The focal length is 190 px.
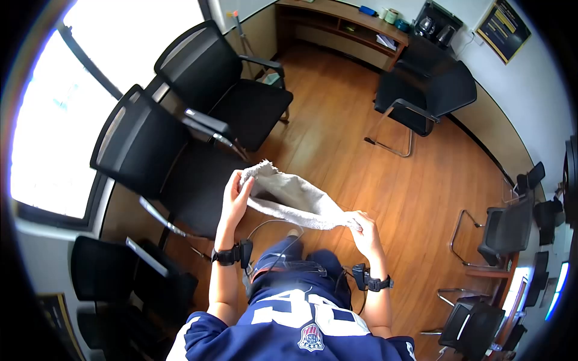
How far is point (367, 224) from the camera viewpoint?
1.155 feet

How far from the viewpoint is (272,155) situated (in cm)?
143.1

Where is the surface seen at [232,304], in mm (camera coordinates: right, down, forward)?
(-141, 272, 332)

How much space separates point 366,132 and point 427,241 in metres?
1.146

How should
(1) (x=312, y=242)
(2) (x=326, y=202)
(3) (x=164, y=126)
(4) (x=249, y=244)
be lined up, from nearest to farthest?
1. (4) (x=249, y=244)
2. (2) (x=326, y=202)
3. (3) (x=164, y=126)
4. (1) (x=312, y=242)

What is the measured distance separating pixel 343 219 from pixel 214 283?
314 mm

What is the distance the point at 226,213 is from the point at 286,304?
0.713 feet

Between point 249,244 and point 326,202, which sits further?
point 326,202

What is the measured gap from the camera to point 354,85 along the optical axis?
1.650 metres

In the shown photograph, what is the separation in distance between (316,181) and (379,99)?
81.8cm

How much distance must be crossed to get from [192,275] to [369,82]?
92.30 inches

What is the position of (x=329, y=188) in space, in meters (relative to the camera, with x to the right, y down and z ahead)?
(0.261, 0.043, 1.409)

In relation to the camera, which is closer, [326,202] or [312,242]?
[326,202]

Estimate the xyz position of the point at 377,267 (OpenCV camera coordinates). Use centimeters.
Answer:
(17.5, 18.0, 33.9)

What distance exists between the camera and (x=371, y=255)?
1.144ft

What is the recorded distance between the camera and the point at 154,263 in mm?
649

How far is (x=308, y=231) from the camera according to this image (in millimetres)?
1322

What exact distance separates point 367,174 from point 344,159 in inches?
8.99

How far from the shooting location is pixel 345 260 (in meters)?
1.295

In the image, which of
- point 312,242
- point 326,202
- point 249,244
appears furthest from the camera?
point 312,242

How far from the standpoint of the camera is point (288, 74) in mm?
1688

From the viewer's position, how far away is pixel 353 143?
1.474 m
